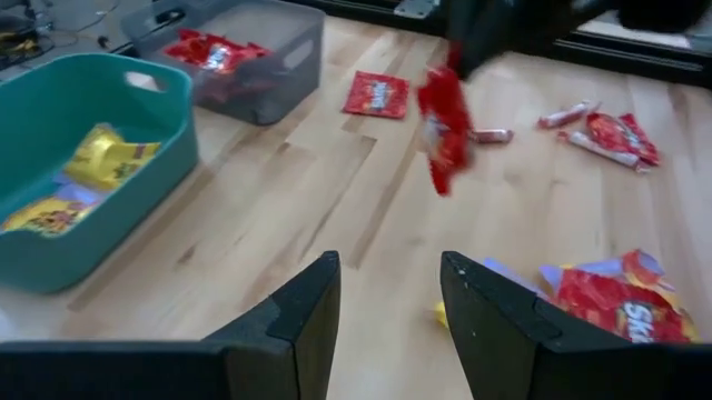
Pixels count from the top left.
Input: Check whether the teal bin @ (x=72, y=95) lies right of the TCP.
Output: No
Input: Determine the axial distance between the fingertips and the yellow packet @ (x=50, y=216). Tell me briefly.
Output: About 161 mm.
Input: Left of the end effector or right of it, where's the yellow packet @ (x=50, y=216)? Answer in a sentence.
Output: That's left.
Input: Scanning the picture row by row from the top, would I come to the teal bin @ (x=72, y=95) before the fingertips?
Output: Yes.
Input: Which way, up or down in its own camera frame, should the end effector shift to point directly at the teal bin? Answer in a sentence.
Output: Head up to aim at the teal bin.
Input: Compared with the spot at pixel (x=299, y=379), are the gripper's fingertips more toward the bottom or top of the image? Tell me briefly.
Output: The gripper's fingertips are nearer the top of the image than the spot at pixel (x=299, y=379).
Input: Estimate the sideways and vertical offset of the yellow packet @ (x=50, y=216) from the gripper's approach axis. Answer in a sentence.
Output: The gripper should go 252 mm left and 49 mm down.
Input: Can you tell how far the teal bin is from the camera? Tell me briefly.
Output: 334 mm or so.
